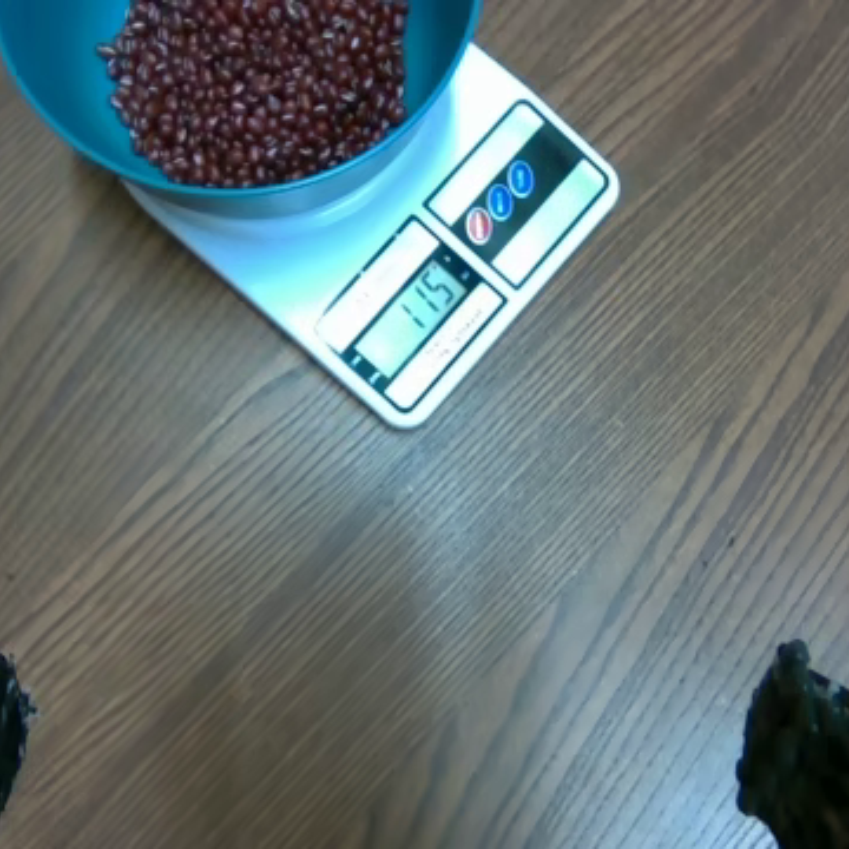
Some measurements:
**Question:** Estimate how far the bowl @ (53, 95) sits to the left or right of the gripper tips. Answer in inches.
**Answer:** 4.7 inches left

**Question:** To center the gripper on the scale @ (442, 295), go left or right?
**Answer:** right

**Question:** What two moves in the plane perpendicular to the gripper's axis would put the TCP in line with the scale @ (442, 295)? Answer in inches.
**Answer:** 0.8 inches right, then 0.9 inches down

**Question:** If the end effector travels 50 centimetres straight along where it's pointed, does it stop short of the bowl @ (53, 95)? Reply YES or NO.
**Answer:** NO

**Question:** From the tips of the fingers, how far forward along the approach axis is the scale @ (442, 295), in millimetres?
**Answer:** approximately 250 millimetres

